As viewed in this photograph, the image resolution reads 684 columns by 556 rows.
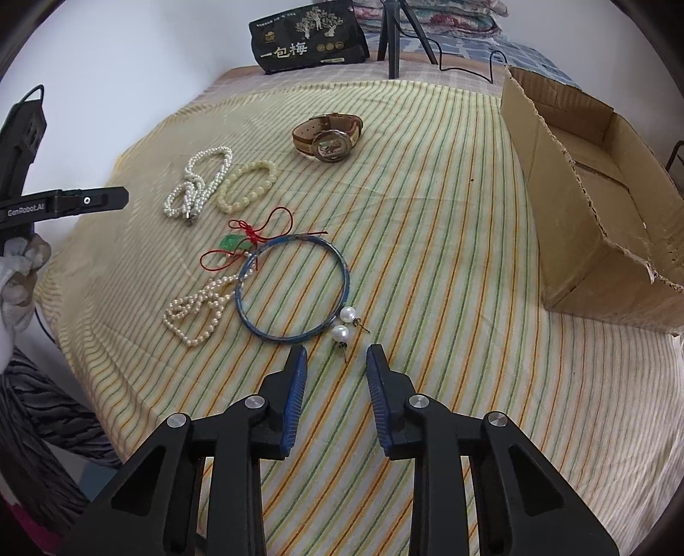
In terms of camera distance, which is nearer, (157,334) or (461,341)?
(461,341)

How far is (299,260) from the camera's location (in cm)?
15.8

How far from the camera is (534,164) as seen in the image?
0.128 meters

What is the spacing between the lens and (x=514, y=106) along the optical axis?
0.147m

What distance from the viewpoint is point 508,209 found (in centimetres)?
14.7

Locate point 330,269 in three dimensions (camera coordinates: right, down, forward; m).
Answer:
(-0.003, -0.009, 0.151)

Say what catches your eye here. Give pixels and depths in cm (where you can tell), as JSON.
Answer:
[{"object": "open cardboard box", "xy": [599, 200]}, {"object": "blue bangle", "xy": [293, 288]}, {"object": "brown-strapped watch", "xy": [328, 136], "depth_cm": 18.5}]

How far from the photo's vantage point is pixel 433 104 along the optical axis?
230 mm

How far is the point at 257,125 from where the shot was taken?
0.883 ft

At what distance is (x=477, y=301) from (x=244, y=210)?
0.175m

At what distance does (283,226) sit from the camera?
0.573ft

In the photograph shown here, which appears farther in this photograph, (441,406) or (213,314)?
(213,314)

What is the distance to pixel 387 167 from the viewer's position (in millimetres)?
185

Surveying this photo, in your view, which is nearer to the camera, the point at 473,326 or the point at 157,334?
the point at 473,326

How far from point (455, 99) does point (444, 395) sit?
0.312 m

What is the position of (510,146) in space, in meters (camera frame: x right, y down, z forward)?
(0.160, -0.127, 0.178)

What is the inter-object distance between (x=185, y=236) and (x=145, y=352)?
0.103 meters

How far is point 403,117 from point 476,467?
28.5 centimetres
